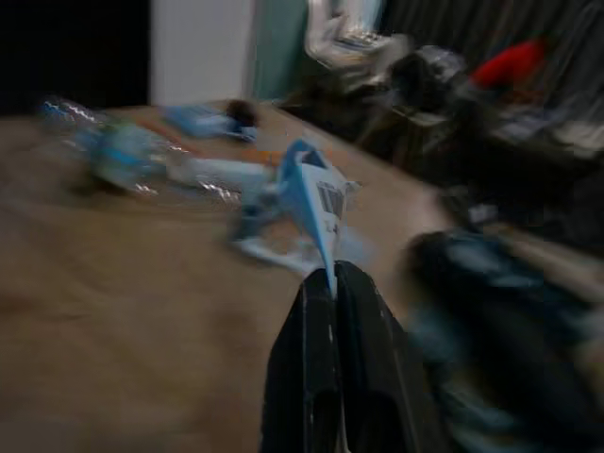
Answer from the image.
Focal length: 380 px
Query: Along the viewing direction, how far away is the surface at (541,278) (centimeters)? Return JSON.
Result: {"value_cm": 33.7}
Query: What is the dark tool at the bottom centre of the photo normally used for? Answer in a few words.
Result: Gripping and picking things up
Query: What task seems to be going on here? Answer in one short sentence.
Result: A gripper seems to be picking up litter, such as wrappers and plastic, from a brown surface.
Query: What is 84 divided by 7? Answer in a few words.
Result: It is 12
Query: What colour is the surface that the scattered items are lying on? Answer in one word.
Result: Brown
